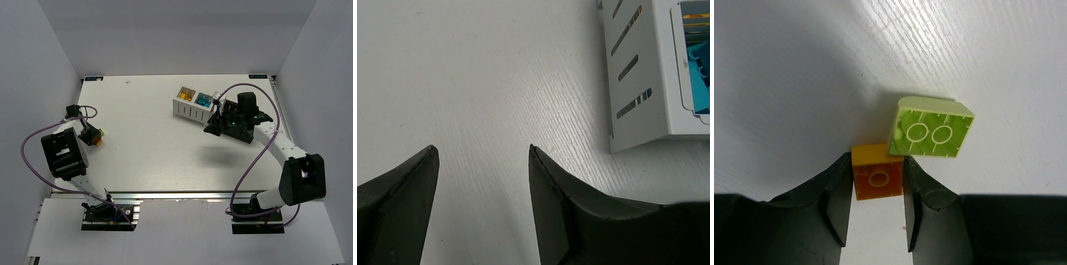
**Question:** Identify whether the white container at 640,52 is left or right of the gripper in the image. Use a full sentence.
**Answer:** For alignment with the white container at 640,52, the direction of travel is right.

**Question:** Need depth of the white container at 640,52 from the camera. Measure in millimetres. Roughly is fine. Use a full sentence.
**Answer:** The white container at 640,52 has a depth from the camera of 205mm.

